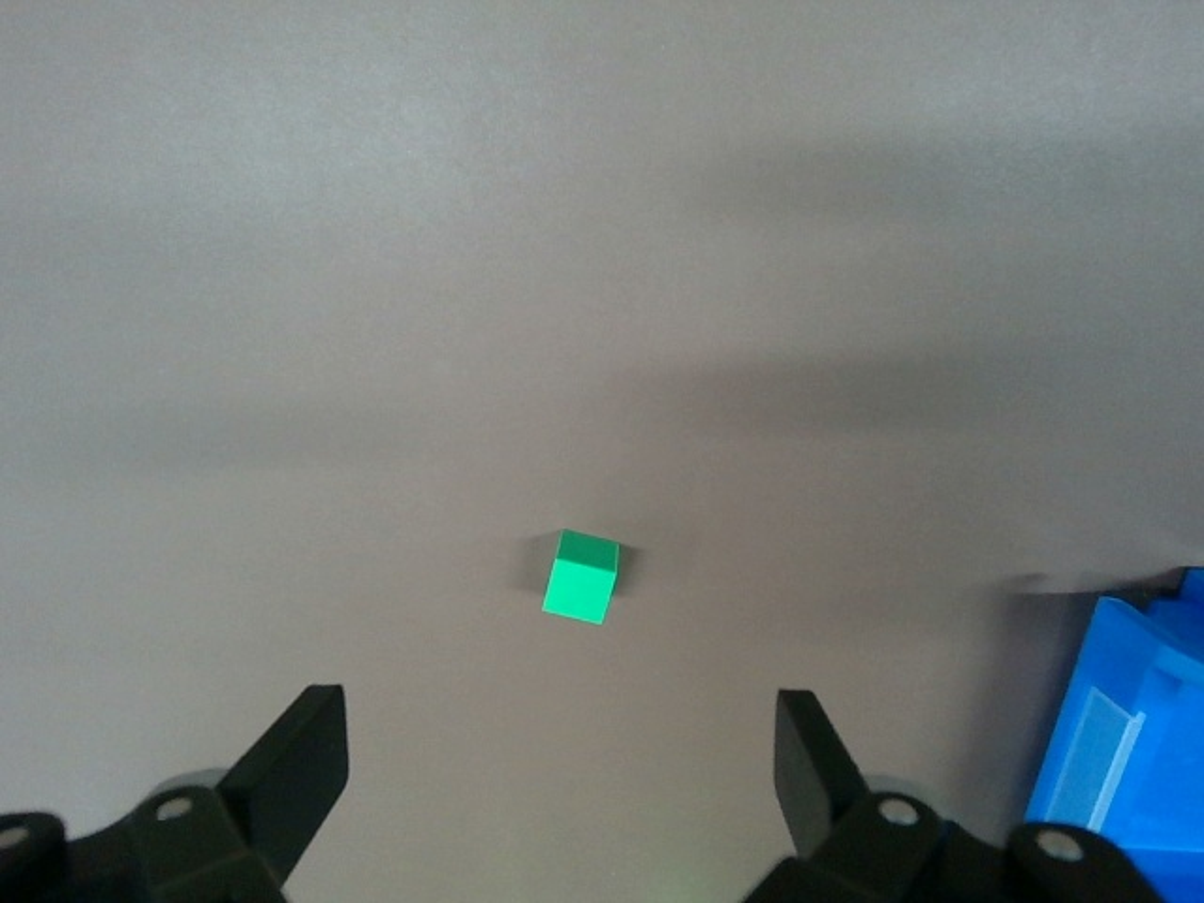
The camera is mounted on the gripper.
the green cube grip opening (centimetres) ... 3.5
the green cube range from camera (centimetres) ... 39.7
